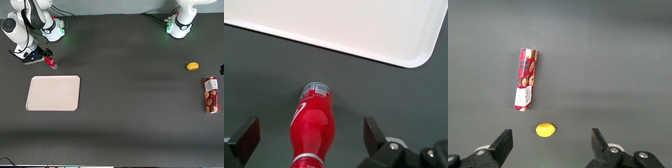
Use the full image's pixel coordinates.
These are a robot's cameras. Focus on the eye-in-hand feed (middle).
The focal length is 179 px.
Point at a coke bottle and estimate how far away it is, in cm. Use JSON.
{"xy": [311, 126], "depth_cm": 18.6}
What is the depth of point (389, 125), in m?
0.315
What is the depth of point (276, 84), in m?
0.304
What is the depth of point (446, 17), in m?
0.283
